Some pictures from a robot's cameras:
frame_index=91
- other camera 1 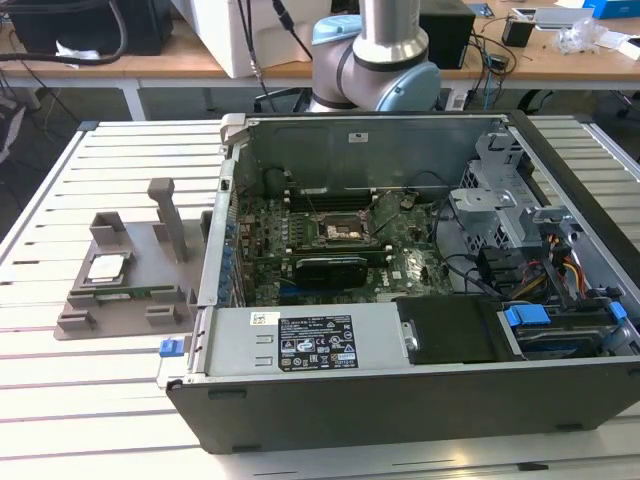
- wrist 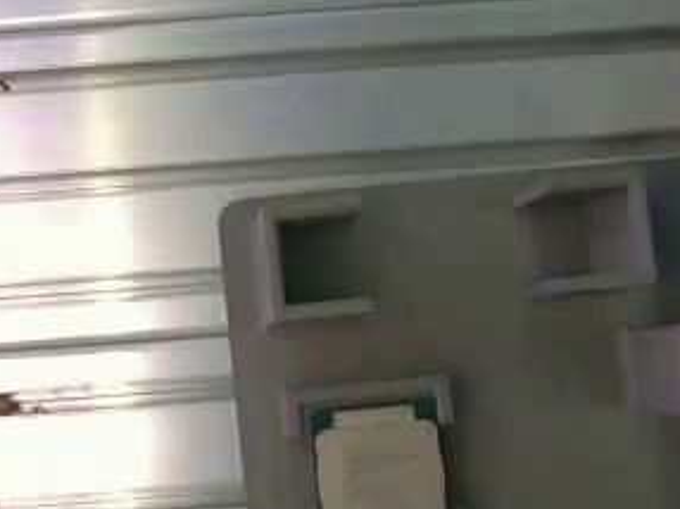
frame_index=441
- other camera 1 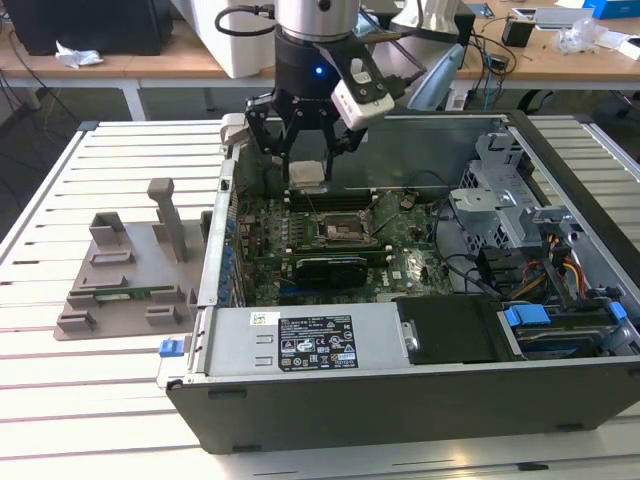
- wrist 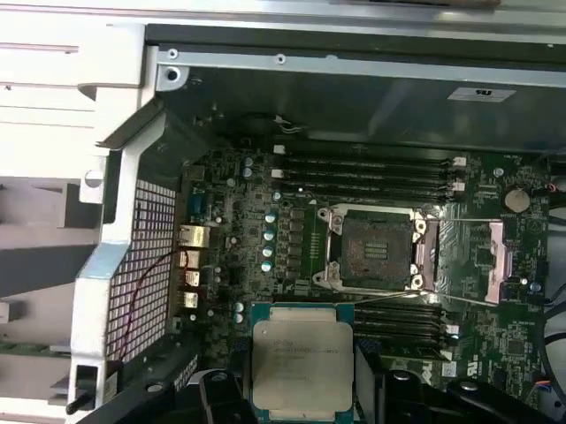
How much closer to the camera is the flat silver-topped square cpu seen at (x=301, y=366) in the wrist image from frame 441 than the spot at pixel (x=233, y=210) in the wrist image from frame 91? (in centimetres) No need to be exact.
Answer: 19 centimetres
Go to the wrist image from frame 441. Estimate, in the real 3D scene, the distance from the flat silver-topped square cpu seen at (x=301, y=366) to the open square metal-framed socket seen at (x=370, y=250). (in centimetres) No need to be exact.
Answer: 17 centimetres
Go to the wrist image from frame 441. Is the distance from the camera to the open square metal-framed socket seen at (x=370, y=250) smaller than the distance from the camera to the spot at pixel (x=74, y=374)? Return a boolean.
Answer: false
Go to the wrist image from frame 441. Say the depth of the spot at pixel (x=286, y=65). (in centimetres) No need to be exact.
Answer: 16 centimetres
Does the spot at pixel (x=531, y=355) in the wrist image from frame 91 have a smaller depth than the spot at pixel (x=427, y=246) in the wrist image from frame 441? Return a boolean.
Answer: false
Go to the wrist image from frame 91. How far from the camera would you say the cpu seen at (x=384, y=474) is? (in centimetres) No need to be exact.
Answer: 32 centimetres
